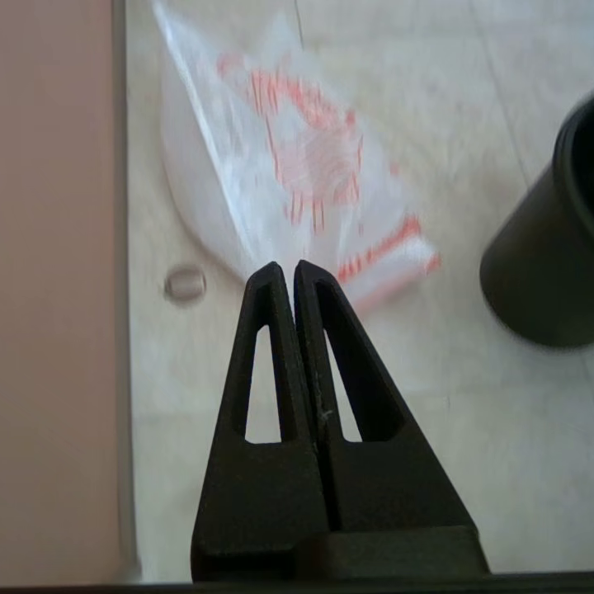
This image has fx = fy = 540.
the small round metal disc width: 6 cm
depth of the new bag: 72 cm
